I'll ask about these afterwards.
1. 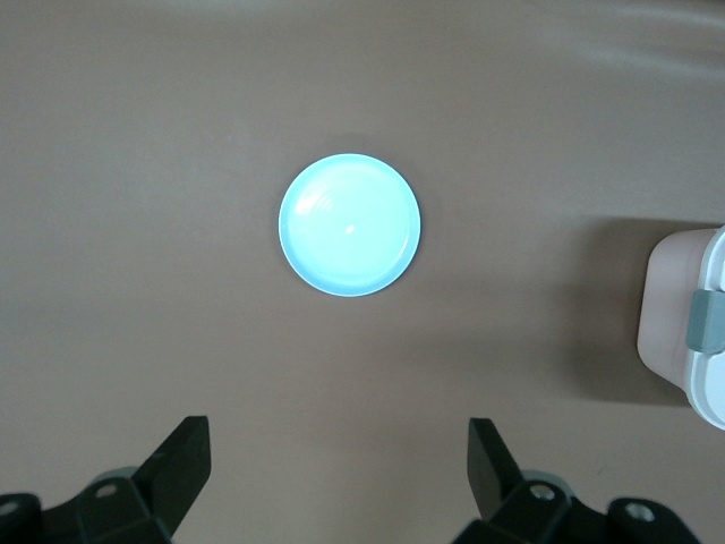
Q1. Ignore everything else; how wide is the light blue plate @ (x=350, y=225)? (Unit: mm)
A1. 188 mm.

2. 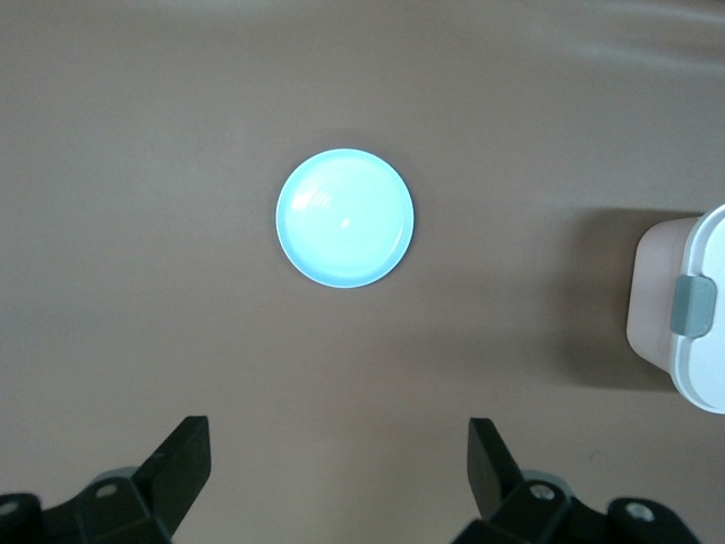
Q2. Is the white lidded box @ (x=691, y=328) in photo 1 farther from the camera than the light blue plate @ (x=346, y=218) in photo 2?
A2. Nope.

